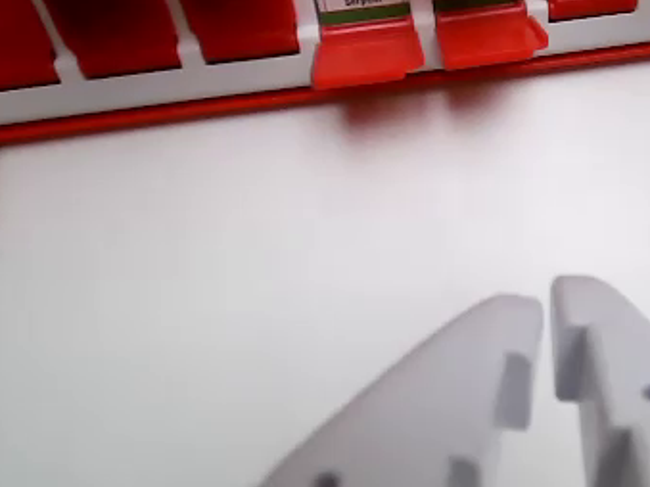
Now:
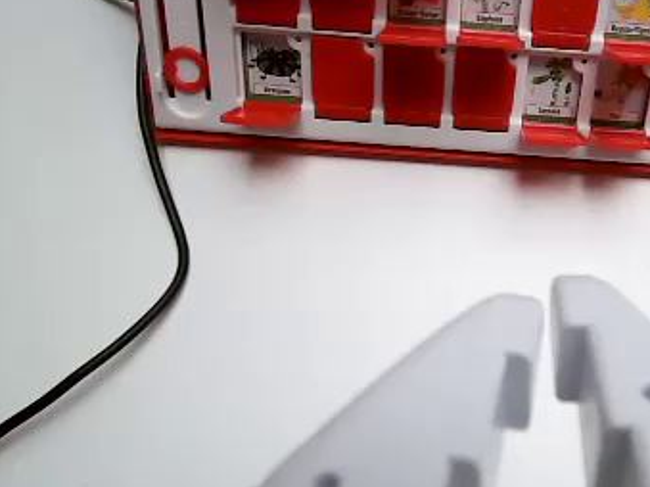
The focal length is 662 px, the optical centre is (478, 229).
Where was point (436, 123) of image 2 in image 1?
[174, 62]
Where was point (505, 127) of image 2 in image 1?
[293, 46]
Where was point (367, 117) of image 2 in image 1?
[52, 76]
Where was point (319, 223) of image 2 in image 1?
[37, 263]
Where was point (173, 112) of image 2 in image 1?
out of view
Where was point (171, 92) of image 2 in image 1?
out of view
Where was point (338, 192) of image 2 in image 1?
[57, 203]
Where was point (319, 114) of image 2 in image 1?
out of view
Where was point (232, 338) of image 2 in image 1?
out of view
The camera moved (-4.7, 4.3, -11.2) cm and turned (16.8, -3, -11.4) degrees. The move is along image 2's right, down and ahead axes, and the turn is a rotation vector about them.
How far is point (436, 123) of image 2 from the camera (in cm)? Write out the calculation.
Same point in image 1: (174, 62)
Lens distortion: small
Without the rotation = (174, 62) rotated by (-16.8, 3, 11.4) degrees = (244, 210)
Disparity in x = 244 - 436 = -192 px
Pixels from centre = 244 - 478 = -234 px
Depth = (focal length * move right - pixels from centre * move ahead) / disparity = (662 * (-4.7) - (-234) * (-11.2)) / (-192) = (-3111.4 - 2620.8) / (-192) = -5732.2 / (-192) = 29.9 cm
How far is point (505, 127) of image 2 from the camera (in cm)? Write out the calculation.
Same point in image 1: (293, 46)
Lens distortion: small
Without the rotation = (293, 46) rotated by (-16.8, 3, 11.4) degrees = (356, 217)
Disparity in x = 356 - 505 = -149 px
Pixels from centre = 356 - 478 = -122 px
Depth = (focal length * move right - pixels from centre * move ahead) / disparity = (662 * (-4.7) - (-122) * (-11.2)) / (-149) = (-3111.4 - 1366.4) / (-149) = -4477.8 / (-149) = 30.1 cm
